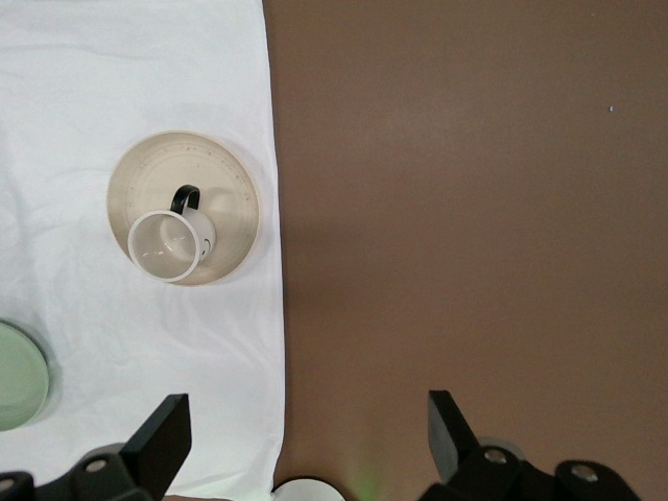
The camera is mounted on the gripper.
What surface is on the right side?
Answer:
It's a plain, smooth brown surface.
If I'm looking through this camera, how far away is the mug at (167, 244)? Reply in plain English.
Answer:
The depth is 61.9 cm.
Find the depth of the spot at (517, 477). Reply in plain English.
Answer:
9.7 cm from the camera.
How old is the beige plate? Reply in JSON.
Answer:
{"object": "beige plate", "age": null, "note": "can't tell from the photo"}
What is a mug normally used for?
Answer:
Drinking hot beverages
